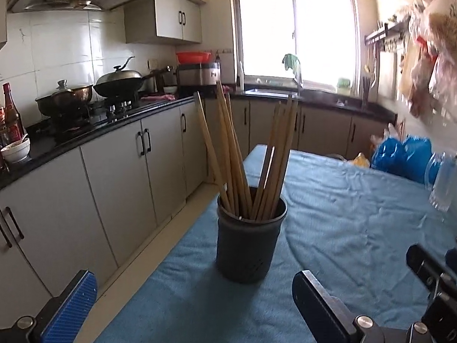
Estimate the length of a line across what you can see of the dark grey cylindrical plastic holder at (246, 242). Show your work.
Real span: about 7.0 cm
Edge pixels: (217, 239), (276, 241)
Span in the image = sqrt((276 - 217)^2 + (241 - 239)^2) = 59 px
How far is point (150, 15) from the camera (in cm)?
122.3
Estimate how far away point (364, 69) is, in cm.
127.7
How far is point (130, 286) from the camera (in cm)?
112.7
